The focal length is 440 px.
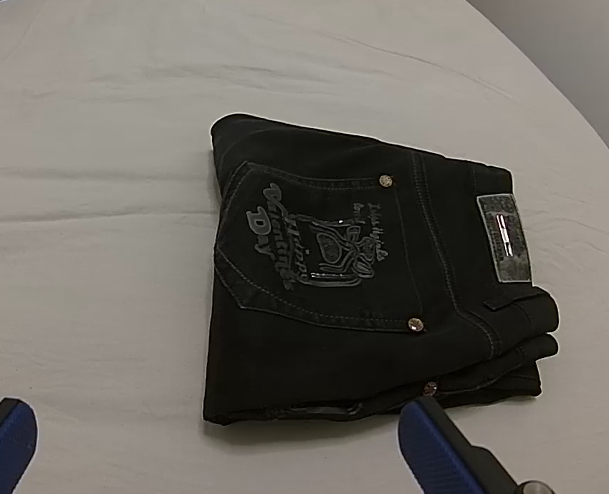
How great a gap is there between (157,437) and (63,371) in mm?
75

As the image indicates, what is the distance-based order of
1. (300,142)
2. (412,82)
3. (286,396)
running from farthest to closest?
1. (412,82)
2. (300,142)
3. (286,396)

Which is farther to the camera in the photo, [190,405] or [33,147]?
[33,147]

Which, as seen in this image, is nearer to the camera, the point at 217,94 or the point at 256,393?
the point at 256,393

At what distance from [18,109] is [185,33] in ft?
0.862

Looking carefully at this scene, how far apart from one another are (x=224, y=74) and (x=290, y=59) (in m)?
0.099

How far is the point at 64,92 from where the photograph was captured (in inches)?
17.75

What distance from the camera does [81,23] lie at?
575 millimetres

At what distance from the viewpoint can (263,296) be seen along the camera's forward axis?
0.272 m

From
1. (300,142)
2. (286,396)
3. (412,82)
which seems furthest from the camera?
(412,82)

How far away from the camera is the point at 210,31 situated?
0.584 meters

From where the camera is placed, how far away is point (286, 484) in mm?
232

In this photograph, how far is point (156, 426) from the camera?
23.8cm

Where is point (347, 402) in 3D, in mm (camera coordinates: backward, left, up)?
(-244, -27, -88)

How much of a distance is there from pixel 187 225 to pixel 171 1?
0.525 metres

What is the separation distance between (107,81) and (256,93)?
0.181 m

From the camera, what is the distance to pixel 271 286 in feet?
0.911

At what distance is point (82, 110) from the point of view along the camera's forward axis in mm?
432

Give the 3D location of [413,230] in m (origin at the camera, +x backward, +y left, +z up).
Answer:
(-0.333, -0.084, 0.013)

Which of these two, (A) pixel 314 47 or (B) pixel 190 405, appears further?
(A) pixel 314 47

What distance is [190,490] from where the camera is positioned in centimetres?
21.8

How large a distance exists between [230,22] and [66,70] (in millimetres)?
259

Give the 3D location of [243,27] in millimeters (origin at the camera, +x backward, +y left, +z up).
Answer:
(-602, 78, 328)
